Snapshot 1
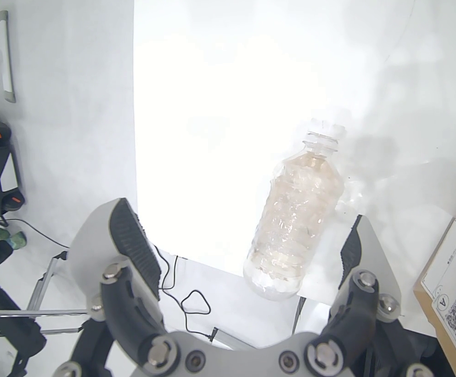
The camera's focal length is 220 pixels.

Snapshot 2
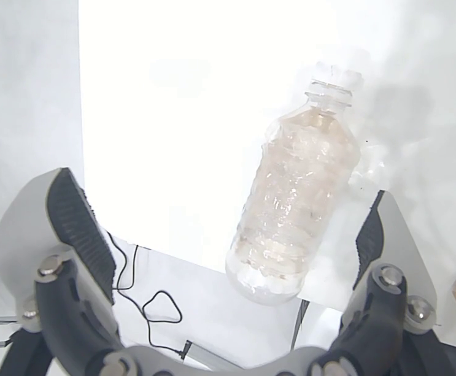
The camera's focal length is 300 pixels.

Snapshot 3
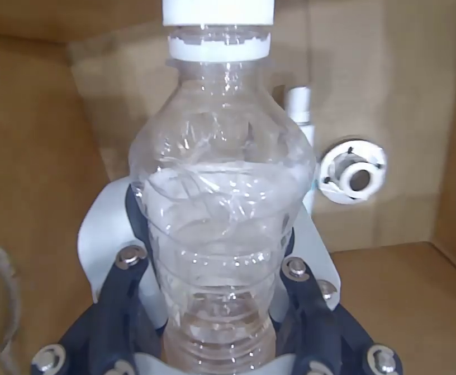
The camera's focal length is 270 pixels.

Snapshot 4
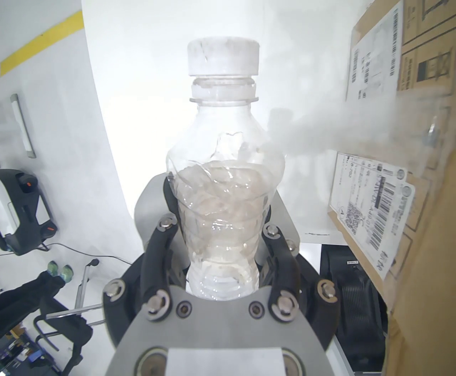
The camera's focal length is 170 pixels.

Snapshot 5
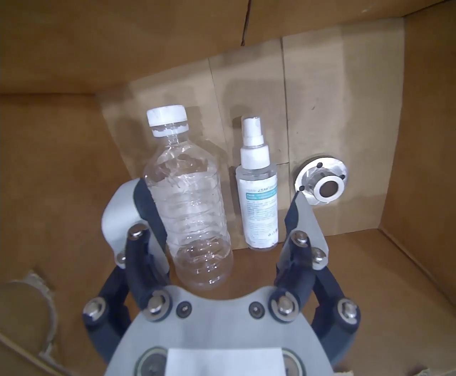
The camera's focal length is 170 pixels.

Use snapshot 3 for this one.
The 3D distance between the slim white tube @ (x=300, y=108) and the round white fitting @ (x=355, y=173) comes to 2.8 inches.
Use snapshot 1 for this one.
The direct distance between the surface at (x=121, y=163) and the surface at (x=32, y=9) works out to 36.5 inches.
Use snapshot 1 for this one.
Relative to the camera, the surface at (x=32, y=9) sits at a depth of 44.5 inches.
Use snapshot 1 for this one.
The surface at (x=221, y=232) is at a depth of 11.5 inches.
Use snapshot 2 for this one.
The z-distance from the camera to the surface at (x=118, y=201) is 12.7 inches.
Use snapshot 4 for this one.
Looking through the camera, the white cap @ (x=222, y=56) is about 2.7 inches away.
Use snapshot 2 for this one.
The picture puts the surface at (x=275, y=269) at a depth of 10.6 inches.
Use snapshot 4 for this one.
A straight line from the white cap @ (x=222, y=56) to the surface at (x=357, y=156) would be 6.9 inches long.
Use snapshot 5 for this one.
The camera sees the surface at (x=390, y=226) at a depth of 7.5 inches.
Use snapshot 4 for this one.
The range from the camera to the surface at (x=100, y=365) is 85.8 inches.
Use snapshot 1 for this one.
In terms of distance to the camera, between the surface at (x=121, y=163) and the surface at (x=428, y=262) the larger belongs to the surface at (x=121, y=163).
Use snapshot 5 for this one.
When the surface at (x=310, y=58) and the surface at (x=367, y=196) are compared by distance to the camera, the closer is the surface at (x=310, y=58).
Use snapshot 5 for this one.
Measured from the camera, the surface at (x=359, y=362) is 4.2 inches away.
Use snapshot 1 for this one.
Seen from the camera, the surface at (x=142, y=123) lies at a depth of 11.6 inches.
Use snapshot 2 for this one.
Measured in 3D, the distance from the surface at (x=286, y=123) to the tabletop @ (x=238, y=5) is 3.8 inches.
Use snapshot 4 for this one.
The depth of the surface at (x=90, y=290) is 63.5 inches.
